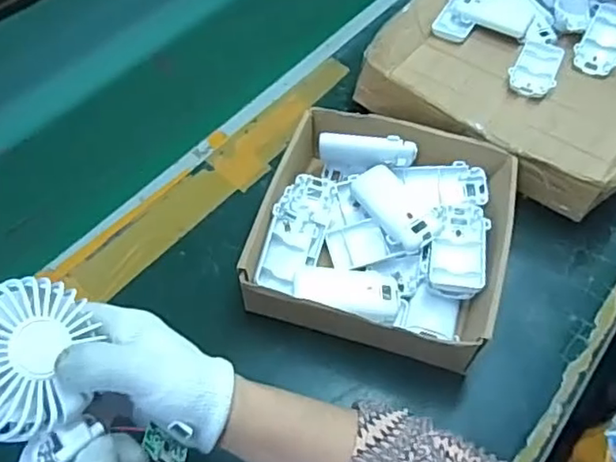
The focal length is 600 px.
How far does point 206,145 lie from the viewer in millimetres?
655

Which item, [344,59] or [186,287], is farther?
[344,59]

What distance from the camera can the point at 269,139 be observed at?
662mm

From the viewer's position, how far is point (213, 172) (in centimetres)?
62.9

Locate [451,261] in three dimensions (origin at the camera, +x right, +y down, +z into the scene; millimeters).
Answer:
(125, 25, 544)

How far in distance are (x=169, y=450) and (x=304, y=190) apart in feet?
0.967

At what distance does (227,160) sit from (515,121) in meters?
0.328

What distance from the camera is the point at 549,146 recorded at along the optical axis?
0.665 m

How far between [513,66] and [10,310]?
618 millimetres

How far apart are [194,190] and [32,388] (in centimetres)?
32.4

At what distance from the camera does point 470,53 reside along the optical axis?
744 mm

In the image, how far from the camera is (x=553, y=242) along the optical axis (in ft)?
1.941

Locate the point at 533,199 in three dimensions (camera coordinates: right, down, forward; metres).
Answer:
(0.220, -0.033, 0.605)

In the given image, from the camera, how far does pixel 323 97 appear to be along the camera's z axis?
0.697 metres

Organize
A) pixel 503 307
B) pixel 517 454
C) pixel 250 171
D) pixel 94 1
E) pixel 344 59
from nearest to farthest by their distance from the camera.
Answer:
pixel 517 454
pixel 503 307
pixel 250 171
pixel 344 59
pixel 94 1

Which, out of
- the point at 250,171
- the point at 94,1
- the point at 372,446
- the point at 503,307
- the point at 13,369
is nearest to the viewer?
the point at 13,369

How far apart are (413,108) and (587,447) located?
470mm

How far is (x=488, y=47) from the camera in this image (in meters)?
0.750

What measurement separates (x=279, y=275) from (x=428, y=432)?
0.190 meters

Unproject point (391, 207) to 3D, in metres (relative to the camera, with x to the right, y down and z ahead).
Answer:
(0.080, -0.024, 0.586)

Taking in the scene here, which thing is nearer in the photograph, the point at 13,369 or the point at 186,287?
the point at 13,369

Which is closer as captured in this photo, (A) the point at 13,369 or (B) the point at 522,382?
(A) the point at 13,369

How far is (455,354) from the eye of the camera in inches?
20.61
